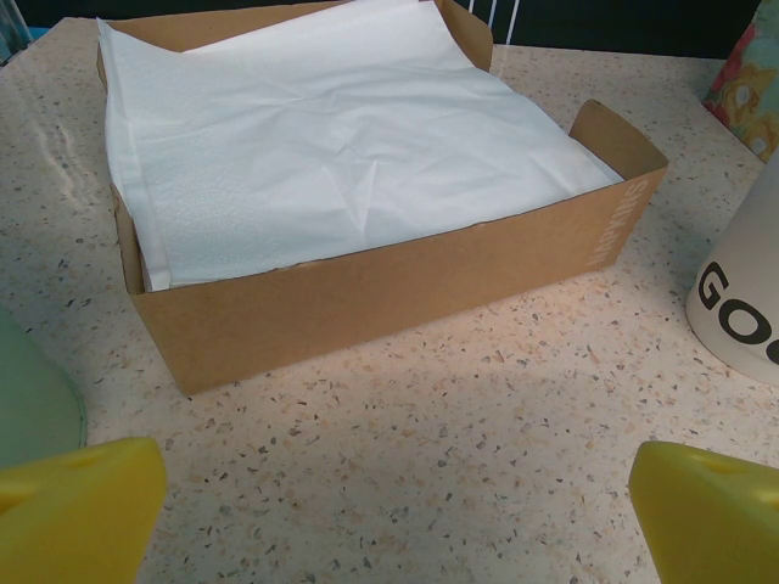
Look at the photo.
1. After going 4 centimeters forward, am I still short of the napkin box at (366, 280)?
yes
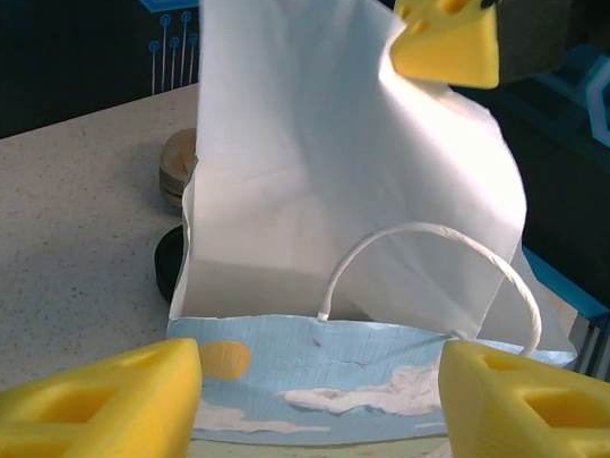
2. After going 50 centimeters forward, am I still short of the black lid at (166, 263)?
no
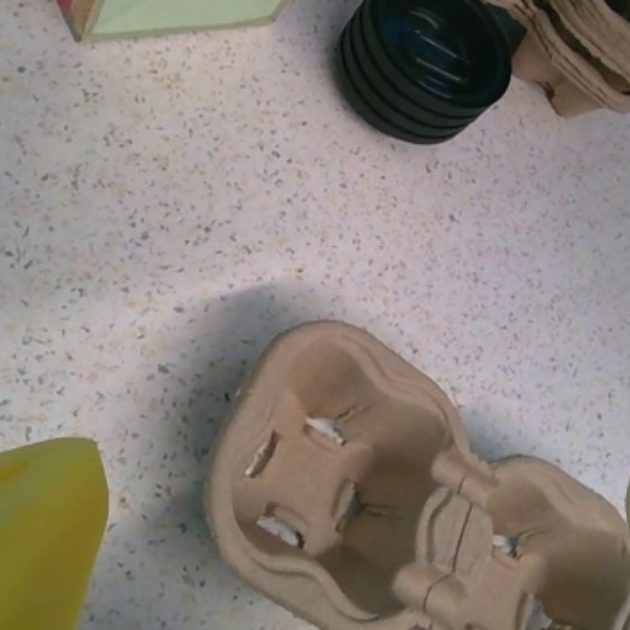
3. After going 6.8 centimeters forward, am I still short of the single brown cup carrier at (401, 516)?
yes
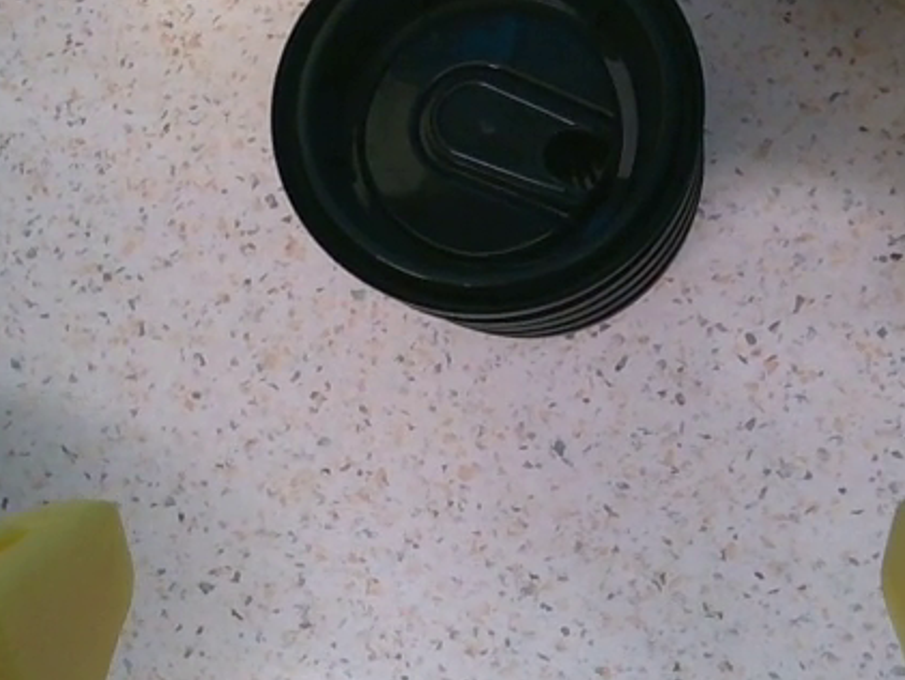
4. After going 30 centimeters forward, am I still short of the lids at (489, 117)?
no
